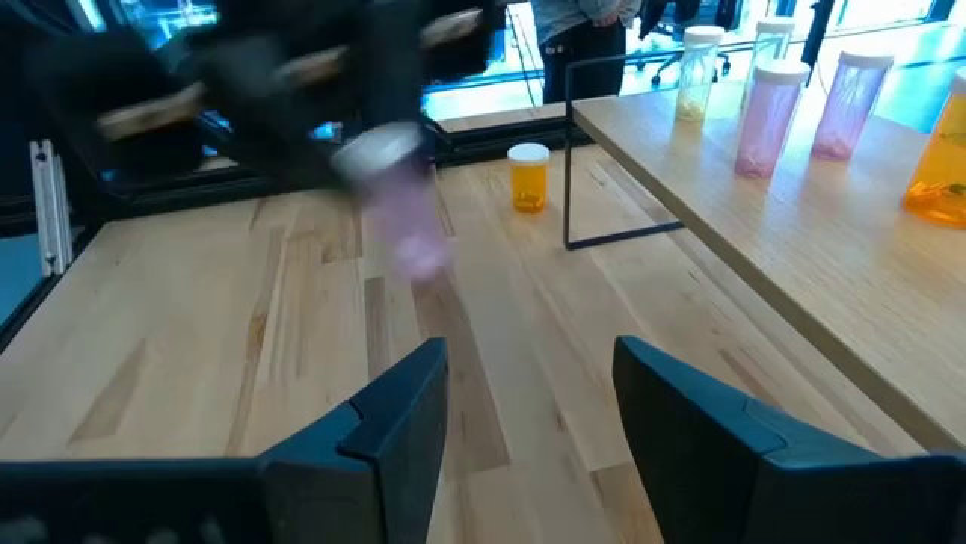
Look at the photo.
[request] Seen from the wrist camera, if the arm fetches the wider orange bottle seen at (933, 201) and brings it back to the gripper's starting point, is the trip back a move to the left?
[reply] yes
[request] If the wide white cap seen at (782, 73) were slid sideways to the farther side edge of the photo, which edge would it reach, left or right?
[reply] left
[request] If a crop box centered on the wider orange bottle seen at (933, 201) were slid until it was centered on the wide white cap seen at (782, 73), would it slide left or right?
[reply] left
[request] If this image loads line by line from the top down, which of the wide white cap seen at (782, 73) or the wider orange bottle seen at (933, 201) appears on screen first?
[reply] the wide white cap
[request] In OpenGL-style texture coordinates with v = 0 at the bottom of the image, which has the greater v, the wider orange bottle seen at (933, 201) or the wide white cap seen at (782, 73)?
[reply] the wide white cap
